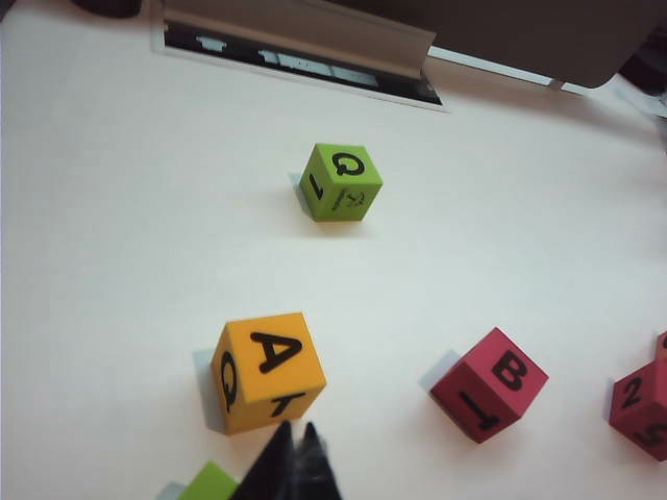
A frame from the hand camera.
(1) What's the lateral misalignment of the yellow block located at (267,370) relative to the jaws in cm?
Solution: Left by 3.5 centimetres.
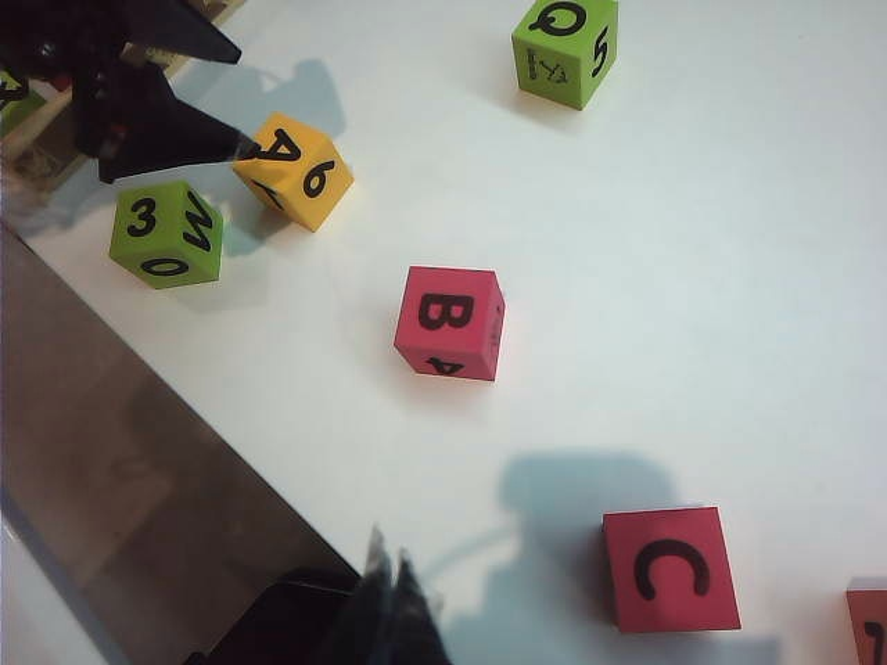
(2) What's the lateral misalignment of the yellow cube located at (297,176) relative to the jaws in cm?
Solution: Left by 9.8 centimetres.
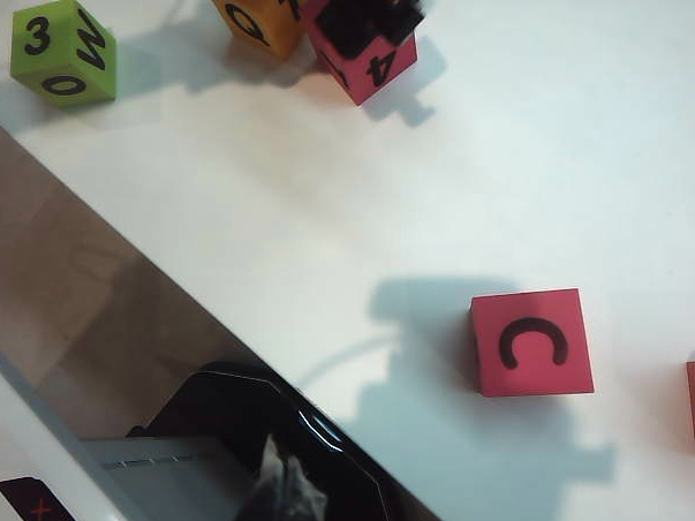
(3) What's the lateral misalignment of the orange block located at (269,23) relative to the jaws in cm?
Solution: Left by 3.8 centimetres.
